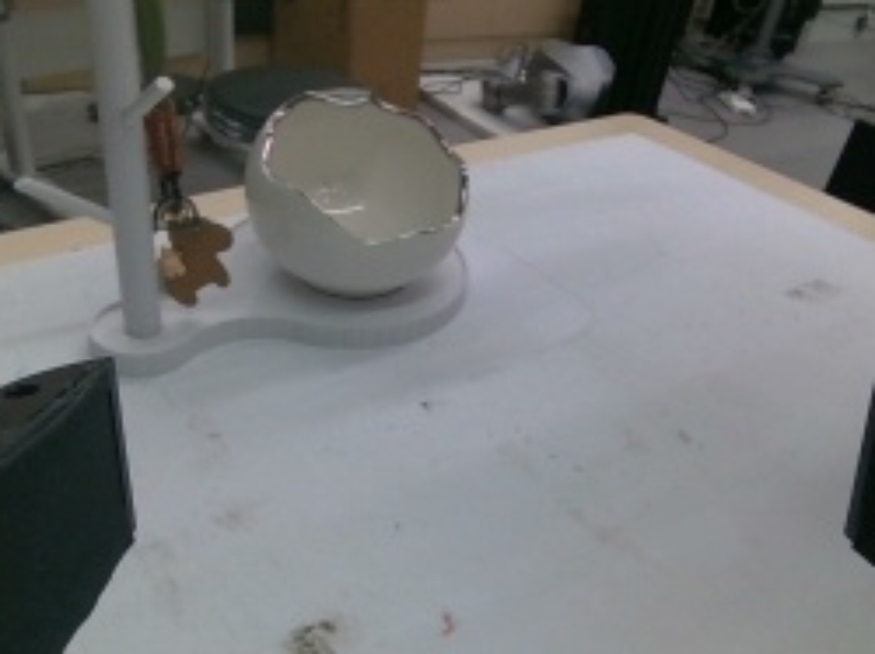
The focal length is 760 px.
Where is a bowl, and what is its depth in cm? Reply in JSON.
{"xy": [355, 180], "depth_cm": 50.8}
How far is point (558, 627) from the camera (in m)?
0.320
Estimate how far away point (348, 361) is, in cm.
45.1
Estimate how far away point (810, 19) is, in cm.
358.1
